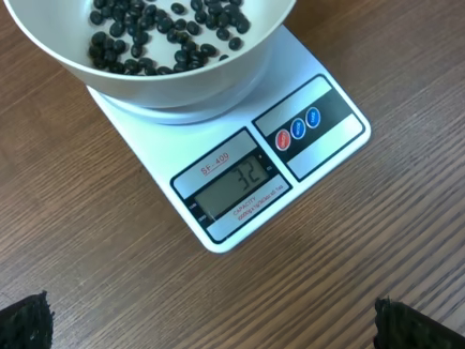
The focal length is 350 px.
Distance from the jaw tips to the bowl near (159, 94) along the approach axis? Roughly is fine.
Still 12 cm.

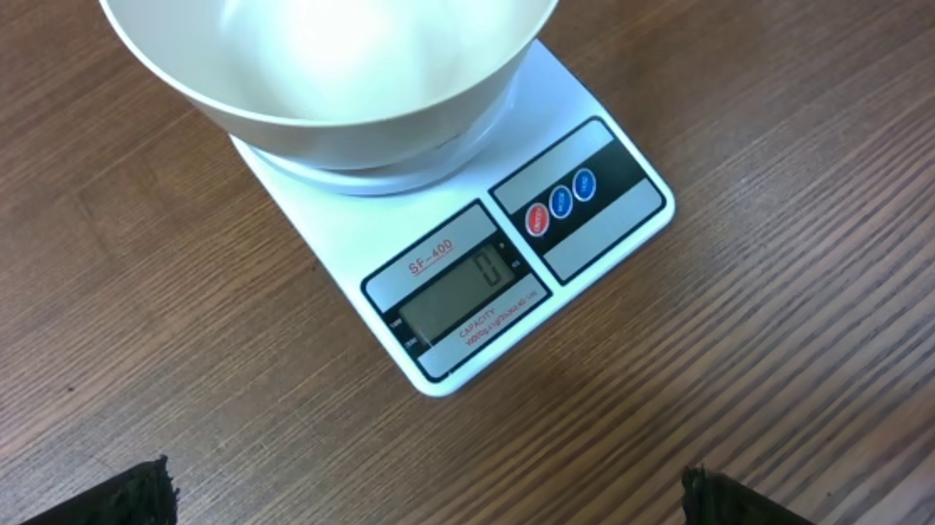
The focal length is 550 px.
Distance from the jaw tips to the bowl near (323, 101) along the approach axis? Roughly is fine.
Still 19 cm.

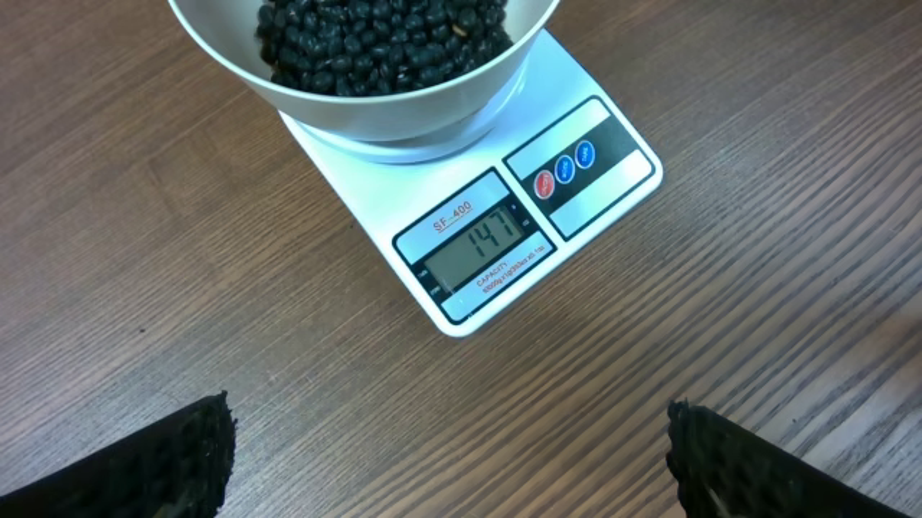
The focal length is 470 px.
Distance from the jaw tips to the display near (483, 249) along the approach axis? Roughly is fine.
Still 15 cm.

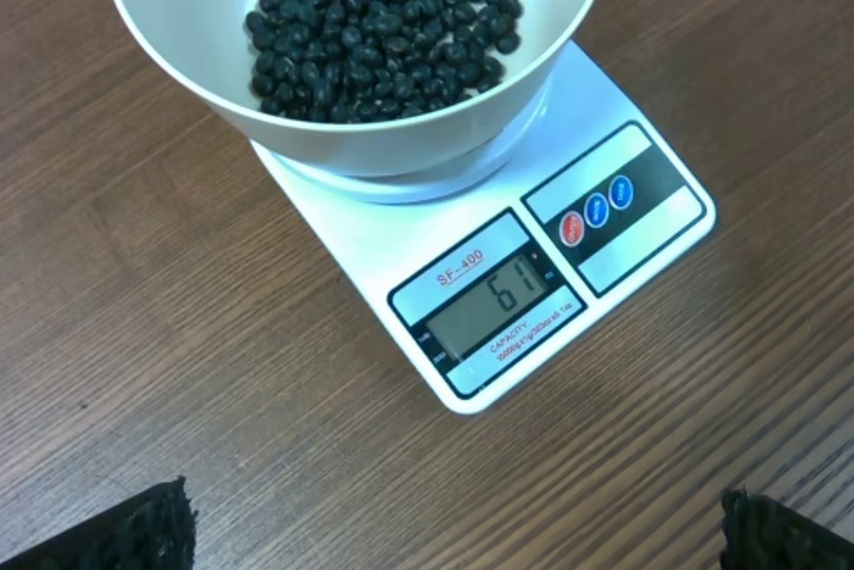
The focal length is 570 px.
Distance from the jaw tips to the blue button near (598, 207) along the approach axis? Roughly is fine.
Still 18 cm.

